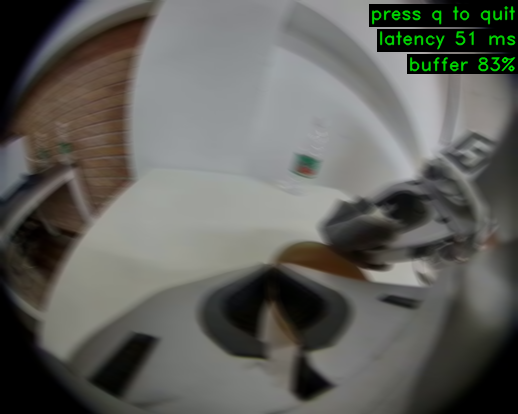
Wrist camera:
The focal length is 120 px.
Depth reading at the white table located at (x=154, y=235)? ~13.5 cm.
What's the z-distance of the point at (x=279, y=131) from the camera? ~49.4 cm.
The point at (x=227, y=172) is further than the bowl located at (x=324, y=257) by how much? ~23.9 cm.
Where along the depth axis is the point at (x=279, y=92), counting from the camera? ~39.7 cm.
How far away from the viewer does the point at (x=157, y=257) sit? ~11.4 cm.
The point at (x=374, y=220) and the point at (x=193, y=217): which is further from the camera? The point at (x=193, y=217).
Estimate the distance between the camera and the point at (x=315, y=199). ~36.8 cm.
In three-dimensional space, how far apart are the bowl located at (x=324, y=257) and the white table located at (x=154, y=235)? ~23.5 cm.
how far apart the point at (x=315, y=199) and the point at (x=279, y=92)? ~46.5 cm.
